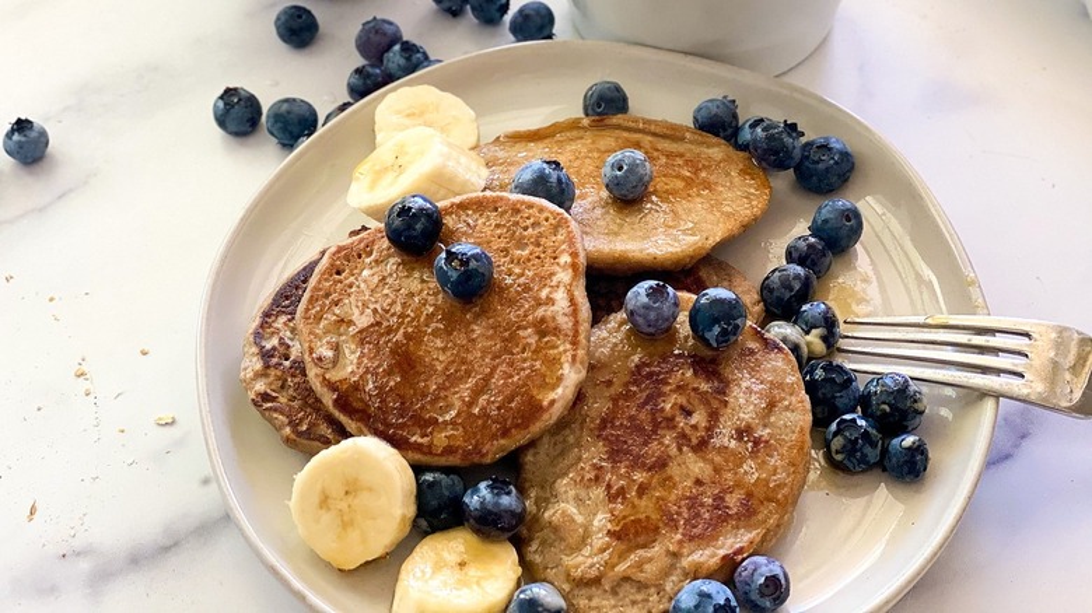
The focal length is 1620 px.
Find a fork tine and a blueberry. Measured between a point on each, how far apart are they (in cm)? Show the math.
Fork tine: at (944, 340), depth ≈ 40.2 cm
Blueberry: at (830, 391), depth ≈ 39.2 cm
Offset in the image plane ≈ 3.2 cm
Depth offset = 40.2 - 39.2 = 1.0 cm
Total distance = √(offset in the image plane² + depth offset²) = √(3.2² + 1.0²) = 3.4 cm
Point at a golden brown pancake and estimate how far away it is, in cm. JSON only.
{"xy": [451, 342], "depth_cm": 39.6}
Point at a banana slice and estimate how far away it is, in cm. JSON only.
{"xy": [415, 171], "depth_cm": 42.3}
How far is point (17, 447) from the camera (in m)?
0.429
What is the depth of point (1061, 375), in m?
0.388
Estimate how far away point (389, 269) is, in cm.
40.8
